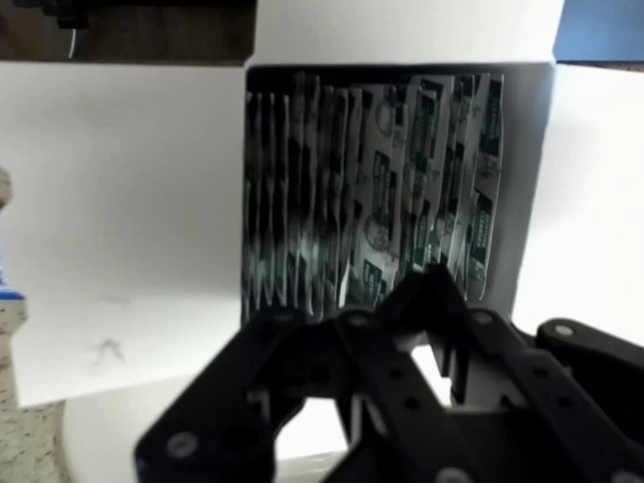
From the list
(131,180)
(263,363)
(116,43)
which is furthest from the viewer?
(116,43)

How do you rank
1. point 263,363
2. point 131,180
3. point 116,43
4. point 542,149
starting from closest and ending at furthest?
point 263,363, point 131,180, point 542,149, point 116,43

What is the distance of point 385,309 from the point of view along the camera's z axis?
0.450 feet

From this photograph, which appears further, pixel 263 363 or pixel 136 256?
pixel 136 256

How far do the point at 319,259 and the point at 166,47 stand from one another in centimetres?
97.7

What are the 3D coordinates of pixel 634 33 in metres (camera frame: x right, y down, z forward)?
(0.217, -0.145, 0.341)

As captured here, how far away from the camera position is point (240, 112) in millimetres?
143

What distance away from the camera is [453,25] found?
0.487 feet

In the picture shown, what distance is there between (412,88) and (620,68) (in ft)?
0.78

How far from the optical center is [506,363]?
10.0cm

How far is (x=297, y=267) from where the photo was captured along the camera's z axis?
0.632 ft

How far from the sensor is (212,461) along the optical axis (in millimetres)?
84

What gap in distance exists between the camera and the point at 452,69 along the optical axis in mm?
169

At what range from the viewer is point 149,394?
1.117 feet

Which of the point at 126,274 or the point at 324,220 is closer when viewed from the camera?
the point at 126,274

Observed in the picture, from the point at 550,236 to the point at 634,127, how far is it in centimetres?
4.5

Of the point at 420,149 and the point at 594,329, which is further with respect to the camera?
the point at 420,149

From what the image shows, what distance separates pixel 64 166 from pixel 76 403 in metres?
0.26

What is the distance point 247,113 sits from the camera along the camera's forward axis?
6.68 inches

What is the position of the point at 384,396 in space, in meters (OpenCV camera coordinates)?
(0.012, 0.029, 0.092)

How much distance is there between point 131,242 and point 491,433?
10.3 centimetres

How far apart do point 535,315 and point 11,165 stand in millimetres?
174

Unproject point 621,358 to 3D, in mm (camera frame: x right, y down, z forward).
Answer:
(66, 26, 108)
